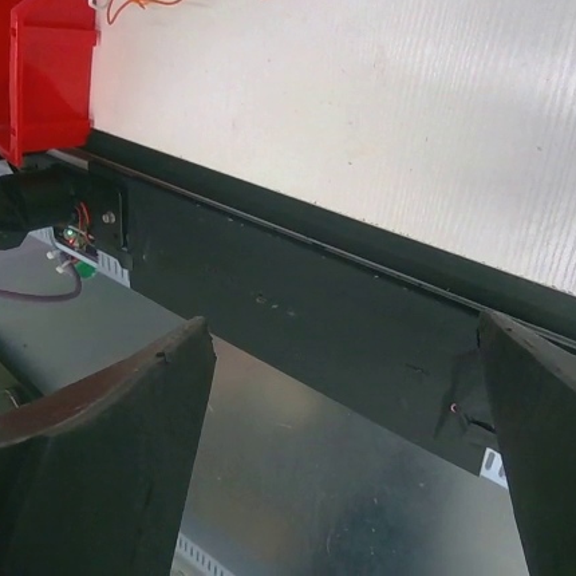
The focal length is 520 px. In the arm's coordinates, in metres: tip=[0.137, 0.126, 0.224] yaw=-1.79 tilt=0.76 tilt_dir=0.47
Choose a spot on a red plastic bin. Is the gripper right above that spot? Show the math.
Red plastic bin: pixel (16, 27)
Spot straight below the gripper: (530, 195)
Gap right in the picture ~ -0.405 m
Gap up in the picture ~ 0.115 m
Picture right, in the arm's axes = (cos(yaw), sin(yaw)) = (cos(-1.79), sin(-1.79)) = (-0.217, -0.976)
Picture up, in the arm's axes = (-sin(yaw), cos(yaw)) = (0.976, -0.217)
Move = gap right * picture right + gap up * picture up = -0.405 * (-0.217, -0.976) + 0.115 * (0.976, -0.217) = (0.200, 0.370) m
Target = tip + move = (0.137, 0.126) + (0.200, 0.370) = (0.337, 0.496) m
Distance to move = sqrt(0.200**2 + 0.370**2) = 0.421 m
Lined up (within 0.02 m)? 0.421 >= 0.02, so no
